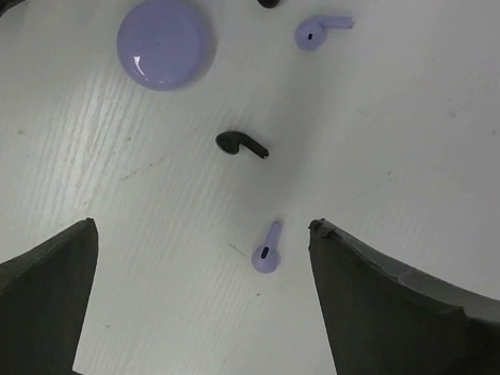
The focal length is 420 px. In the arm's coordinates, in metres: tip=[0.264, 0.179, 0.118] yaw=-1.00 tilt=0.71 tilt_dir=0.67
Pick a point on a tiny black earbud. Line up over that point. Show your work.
Tiny black earbud: at (230, 140)
Where the gripper would land: (219, 177)
Error right in the image ≈ 0.007 m
Error up in the image ≈ 0.024 m
Image right, in the arm's axes = (cos(yaw), sin(yaw)) = (cos(-1.00), sin(-1.00)) = (0.540, -0.841)
Image up, in the arm's axes = (-sin(yaw), cos(yaw)) = (0.841, 0.540)
Move = error right × image right + error up × image up = 0.007 × (0.540, -0.841) + 0.024 × (0.841, 0.540) = (0.024, 0.007) m
New position = tip + move = (0.264, 0.179) + (0.024, 0.007) = (0.288, 0.186) m
Length of the move = √(0.024² + 0.007²) = 0.025 m
Already lined up (within 0.02 m)? 0.025 ≥ 0.02, so no
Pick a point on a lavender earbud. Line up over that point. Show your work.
Lavender earbud: at (310, 33)
Where the gripper would land: (219, 177)
Error right in the image ≈ 0.051 m
Error up in the image ≈ 0.083 m
Image right, in the arm's axes = (cos(yaw), sin(yaw)) = (cos(-1.00), sin(-1.00)) = (0.540, -0.841)
Image up, in the arm's axes = (-sin(yaw), cos(yaw)) = (0.841, 0.540)
Move = error right × image right + error up × image up = 0.051 × (0.540, -0.841) + 0.083 × (0.841, 0.540) = (0.097, 0.002) m
New position = tip + move = (0.264, 0.179) + (0.097, 0.002) = (0.361, 0.181) m
Length of the move = √(0.097² + 0.002²) = 0.097 m
Already lined up (within 0.02 m)? 0.097 ≥ 0.02, so no
